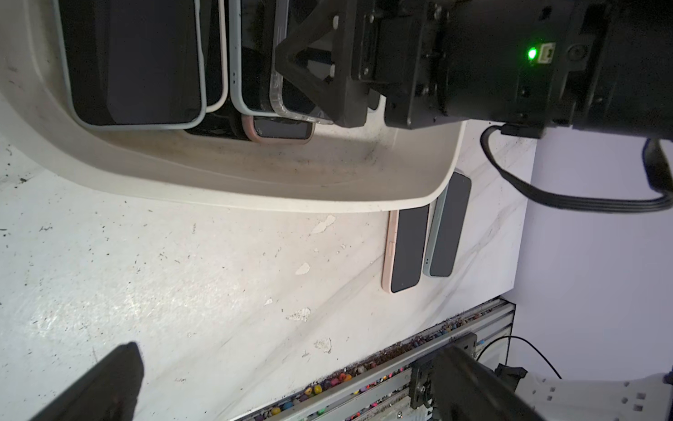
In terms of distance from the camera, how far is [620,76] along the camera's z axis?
0.130 m

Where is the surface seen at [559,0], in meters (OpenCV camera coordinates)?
(0.089, -0.080, 0.134)

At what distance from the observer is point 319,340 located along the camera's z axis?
1.135 feet

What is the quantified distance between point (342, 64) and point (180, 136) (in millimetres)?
124

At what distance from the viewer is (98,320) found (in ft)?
0.623

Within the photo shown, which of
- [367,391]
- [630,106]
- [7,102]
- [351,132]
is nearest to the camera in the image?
[7,102]

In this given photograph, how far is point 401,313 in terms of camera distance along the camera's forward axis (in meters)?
0.455

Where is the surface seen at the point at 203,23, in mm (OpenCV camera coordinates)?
(-82, -107, 171)

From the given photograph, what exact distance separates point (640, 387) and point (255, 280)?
0.346 meters

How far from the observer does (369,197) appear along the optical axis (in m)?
0.251

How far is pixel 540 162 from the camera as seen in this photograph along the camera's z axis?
0.740m

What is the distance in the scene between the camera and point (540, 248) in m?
0.751

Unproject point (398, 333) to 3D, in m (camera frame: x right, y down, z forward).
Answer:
(0.082, 0.160, 0.459)

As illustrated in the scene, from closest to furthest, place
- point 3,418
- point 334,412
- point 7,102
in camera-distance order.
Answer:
point 7,102
point 3,418
point 334,412

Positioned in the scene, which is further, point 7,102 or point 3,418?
point 3,418

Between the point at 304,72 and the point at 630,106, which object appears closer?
the point at 630,106

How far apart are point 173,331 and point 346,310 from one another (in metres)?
0.197

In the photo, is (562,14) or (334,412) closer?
(562,14)

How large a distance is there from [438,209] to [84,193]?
418 millimetres

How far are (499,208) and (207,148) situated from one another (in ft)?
1.916

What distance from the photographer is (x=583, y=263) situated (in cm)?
70.6

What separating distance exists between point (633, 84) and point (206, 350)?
0.295 m

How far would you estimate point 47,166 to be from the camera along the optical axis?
0.103 meters
